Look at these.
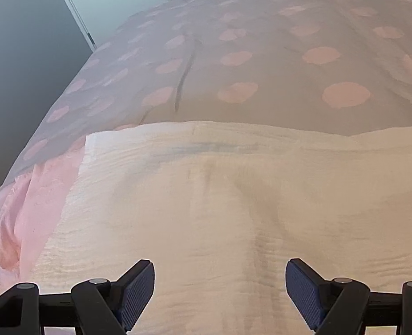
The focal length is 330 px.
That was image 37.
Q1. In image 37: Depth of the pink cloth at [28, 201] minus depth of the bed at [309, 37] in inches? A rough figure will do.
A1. Close to -11 in.

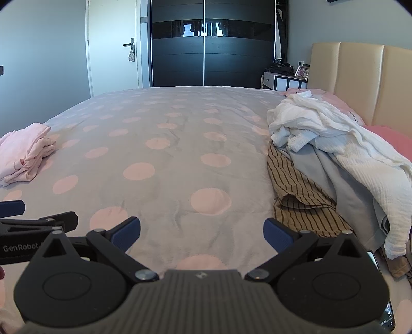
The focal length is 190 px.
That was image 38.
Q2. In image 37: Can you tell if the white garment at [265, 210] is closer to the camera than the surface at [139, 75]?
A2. Yes.

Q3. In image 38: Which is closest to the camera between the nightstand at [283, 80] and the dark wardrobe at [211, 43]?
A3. The nightstand is closer to the camera.

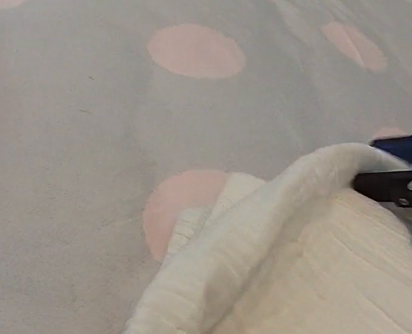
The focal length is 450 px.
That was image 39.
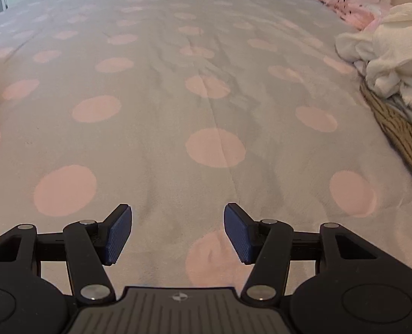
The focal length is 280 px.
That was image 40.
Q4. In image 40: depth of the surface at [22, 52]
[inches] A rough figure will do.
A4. Close to 21 in.

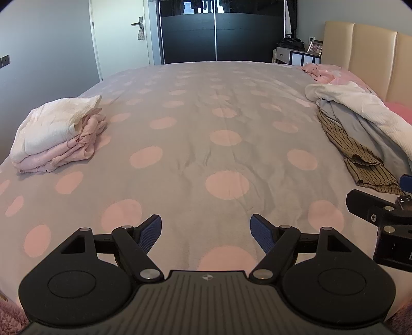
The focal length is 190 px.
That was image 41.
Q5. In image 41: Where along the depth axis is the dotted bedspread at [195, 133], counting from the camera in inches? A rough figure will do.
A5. The dotted bedspread at [195, 133] sits about 18 in away.

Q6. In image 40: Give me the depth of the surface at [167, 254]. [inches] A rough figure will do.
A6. 9 in from the camera.

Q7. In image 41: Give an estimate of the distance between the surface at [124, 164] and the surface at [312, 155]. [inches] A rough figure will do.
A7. Looks like 16 in.

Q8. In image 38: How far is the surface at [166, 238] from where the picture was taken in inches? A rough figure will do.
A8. Depth: 11 in.

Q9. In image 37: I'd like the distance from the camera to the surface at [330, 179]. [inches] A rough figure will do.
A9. Maybe 14 in.

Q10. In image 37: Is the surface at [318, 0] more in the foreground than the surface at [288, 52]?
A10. No.

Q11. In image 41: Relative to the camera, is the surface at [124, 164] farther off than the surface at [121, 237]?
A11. Yes.

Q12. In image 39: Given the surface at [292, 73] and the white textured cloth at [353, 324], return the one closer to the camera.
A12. The white textured cloth at [353, 324] sits closer.

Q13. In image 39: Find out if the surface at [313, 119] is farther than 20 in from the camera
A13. No.

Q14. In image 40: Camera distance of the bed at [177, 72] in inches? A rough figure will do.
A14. Approximately 19 in.

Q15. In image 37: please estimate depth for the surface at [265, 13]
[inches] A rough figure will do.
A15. Close to 33 in.

